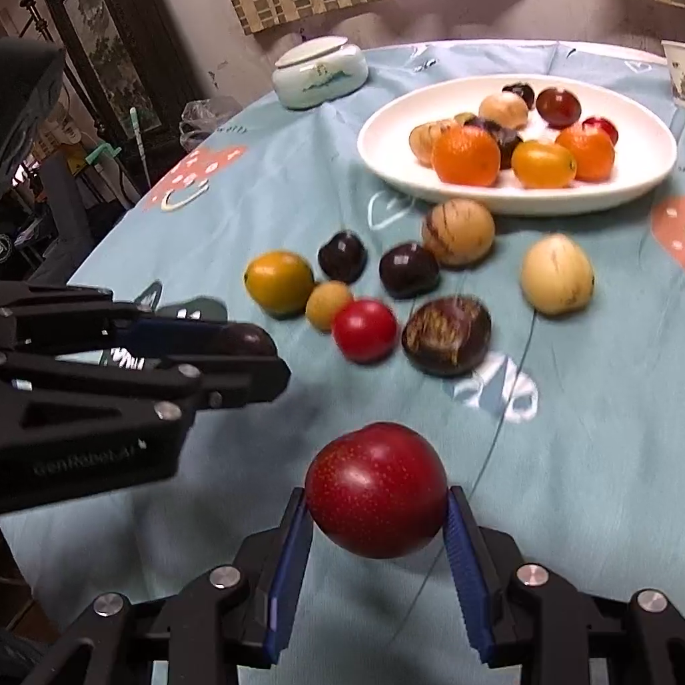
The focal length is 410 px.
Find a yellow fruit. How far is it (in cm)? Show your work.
Location: (280, 280)
Endpoints: (265, 310), (291, 252)
Size in the image = sqrt((291 - 265)^2 + (310 - 252)^2) = 64 px
True size: about 3.7 cm
Distance = focal length * true size / size in the image = 410 * 3.7 / 64 = 23.7 cm
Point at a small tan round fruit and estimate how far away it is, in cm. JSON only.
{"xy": [558, 271], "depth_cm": 17.1}
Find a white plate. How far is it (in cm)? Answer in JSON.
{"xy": [646, 154], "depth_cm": 22.4}
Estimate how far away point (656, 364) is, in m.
0.165
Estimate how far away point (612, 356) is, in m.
0.174
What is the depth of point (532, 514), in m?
0.149
